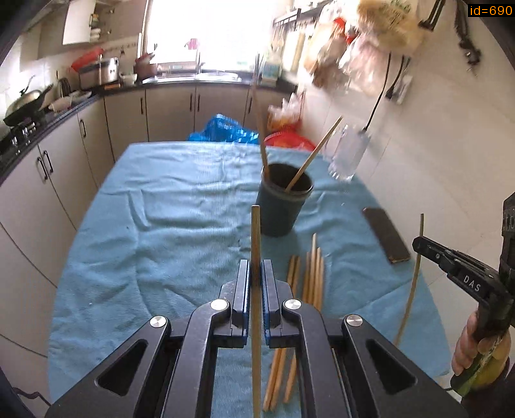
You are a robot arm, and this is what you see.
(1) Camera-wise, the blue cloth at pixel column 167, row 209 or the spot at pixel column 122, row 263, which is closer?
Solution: the spot at pixel column 122, row 263
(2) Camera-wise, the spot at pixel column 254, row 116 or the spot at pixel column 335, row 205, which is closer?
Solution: the spot at pixel column 335, row 205
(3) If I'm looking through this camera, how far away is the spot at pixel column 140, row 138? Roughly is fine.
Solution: 1264 mm
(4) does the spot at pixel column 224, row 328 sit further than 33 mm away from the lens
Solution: yes
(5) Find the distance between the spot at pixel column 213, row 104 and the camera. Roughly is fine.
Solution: 1218 mm
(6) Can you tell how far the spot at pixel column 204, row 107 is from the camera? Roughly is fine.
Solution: 1220 mm
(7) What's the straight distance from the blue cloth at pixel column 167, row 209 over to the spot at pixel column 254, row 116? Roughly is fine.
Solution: 1243 mm
